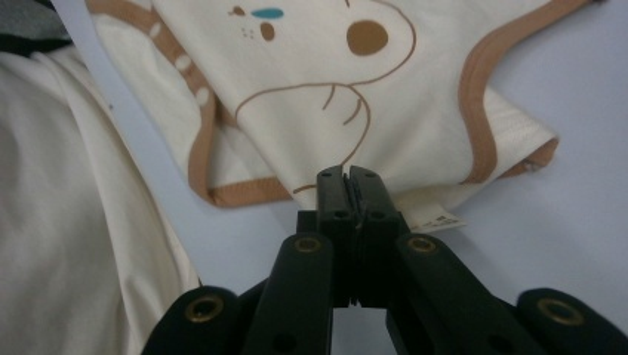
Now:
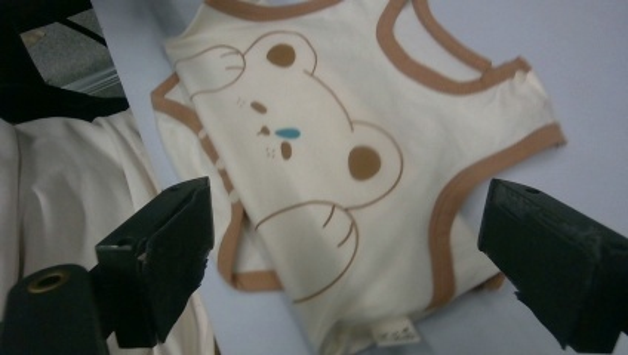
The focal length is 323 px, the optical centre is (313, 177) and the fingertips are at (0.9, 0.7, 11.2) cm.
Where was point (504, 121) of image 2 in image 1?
out of view
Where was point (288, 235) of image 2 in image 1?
[278, 116]
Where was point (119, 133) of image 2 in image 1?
[61, 66]
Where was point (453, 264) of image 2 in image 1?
[492, 133]
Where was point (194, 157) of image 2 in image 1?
[148, 61]
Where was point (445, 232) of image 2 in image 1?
[478, 99]
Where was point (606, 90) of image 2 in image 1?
out of view
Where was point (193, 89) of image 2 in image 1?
out of view
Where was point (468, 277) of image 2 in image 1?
[512, 148]
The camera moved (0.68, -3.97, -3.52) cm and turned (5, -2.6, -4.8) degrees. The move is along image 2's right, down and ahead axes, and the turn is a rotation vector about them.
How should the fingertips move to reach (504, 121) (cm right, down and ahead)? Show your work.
Match in image 1: out of view, so can't triangulate
Depth ~ 20.8 cm
Right of the camera = (x - centre x) * depth / focal length = (504 - 313) * 20.8 / 323 = 12.3 cm
Down from the camera = (y - centre y) * depth / focal length = (121 - 177) * 20.8 / 323 = -3.6 cm
Offset = (right, down, depth) - fingertips = (12.3, -3.6, 20.8) - (0.9, 0.7, 11.2) = (11.4, -4.3, 9.6) cm
Is that point where the fingertips would close? no
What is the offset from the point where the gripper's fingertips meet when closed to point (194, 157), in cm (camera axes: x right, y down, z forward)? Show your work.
Match in image 1: (148, 61)
Lens distortion: small
Corrected for the turn = (148, 61) rotated by (-5, 2.6, 4.8) degrees = (179, 82)
Shift in y = 82 - 157 = -75 px
Pixels from centre = 82 - 177 = -95 px
Depth = (focal length * move down - pixels from centre * move ahead) / shift = (323 * (-3.97) - (-95) * (-3.52)) / (-75) = (-1282.31 - 334.4) / (-75) = -1616.71 / (-75) = 21.6 cm
Right of the camera = (x - centre x) * depth / focal length = (194 - 313) * 21.6 / 323 = -8.0 cm
Down from the camera = (y - centre y) * depth / focal length = (157 - 177) * 21.6 / 323 = -1.3 cm
Offset = (right, down, depth) - fingertips = (-8.0, -1.3, 21.6) - (0.9, 0.7, 11.2) = (-8.9, -2.0, 10.4) cm
Is that point where the fingertips would close? no
